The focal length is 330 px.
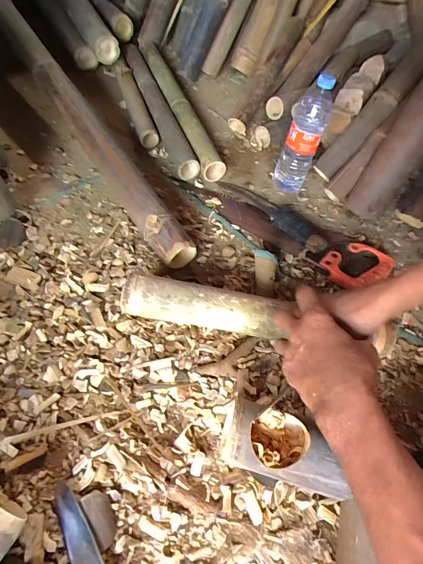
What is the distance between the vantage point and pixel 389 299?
358 mm

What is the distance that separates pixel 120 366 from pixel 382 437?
0.36 meters

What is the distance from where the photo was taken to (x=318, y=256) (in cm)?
63.0

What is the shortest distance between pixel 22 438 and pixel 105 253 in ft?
1.07

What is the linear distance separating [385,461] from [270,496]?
0.23 m

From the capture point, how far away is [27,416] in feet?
1.45

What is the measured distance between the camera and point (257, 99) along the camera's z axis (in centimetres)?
88.6

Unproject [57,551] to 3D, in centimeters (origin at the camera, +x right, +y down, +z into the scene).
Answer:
(-17.2, 30.1, 37.1)

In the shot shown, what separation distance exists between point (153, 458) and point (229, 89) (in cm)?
102.2

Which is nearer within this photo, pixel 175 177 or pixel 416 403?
pixel 416 403

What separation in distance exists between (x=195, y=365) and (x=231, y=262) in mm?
218

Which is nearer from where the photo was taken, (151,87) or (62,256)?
(62,256)

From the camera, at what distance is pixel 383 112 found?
71.6cm

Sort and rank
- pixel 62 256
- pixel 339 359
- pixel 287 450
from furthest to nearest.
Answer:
pixel 62 256 > pixel 287 450 > pixel 339 359

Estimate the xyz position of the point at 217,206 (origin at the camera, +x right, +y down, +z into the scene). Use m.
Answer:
(0.012, -0.162, 0.713)

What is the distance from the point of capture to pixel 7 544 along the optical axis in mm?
331

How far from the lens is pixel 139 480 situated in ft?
1.37

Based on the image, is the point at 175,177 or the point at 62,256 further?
the point at 175,177

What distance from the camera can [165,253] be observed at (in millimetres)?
568

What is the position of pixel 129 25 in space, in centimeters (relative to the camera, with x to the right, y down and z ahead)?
(-25.0, -78.1, 101.0)

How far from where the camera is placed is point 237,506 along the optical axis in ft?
1.34

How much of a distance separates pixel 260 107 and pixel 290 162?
13.65 inches

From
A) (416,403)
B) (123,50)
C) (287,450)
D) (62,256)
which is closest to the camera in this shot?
(287,450)
